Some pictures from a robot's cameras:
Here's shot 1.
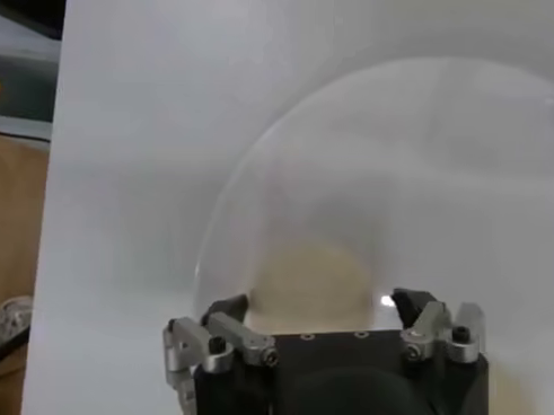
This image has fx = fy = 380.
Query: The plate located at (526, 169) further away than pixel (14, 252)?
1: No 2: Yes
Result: 1
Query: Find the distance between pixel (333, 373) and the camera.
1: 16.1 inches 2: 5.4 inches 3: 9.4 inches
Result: 2
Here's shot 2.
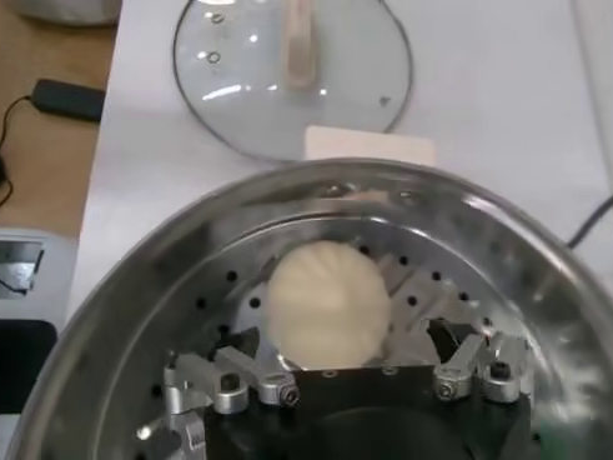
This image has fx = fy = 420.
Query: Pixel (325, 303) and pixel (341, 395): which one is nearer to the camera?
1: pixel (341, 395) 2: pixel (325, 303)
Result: 1
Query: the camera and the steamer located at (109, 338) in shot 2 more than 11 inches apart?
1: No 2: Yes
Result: 1
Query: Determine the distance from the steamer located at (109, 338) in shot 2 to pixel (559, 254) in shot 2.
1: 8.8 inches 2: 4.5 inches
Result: 1
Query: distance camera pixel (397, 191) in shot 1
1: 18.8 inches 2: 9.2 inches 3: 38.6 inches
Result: 2
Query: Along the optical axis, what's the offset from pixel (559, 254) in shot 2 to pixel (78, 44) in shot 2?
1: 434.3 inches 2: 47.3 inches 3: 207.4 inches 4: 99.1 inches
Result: 2
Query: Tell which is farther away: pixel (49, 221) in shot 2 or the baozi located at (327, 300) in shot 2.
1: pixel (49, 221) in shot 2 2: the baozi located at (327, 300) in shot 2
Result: 1
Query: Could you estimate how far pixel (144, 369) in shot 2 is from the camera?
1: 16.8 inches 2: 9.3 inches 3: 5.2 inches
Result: 2
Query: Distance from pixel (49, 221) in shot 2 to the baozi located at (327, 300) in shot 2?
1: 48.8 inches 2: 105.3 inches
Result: 1
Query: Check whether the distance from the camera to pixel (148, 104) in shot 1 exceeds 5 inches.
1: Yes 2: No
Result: 1
